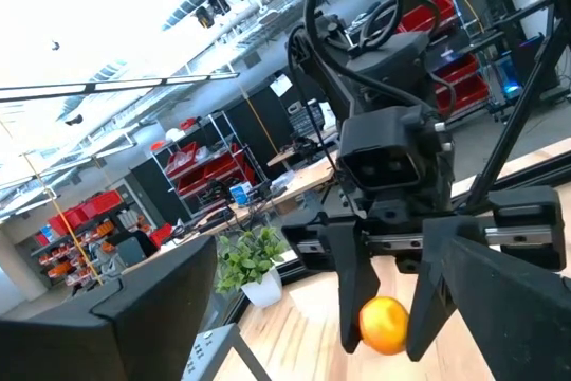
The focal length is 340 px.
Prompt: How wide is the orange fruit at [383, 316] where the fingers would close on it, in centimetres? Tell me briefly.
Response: About 2.4 centimetres, judging by the image.

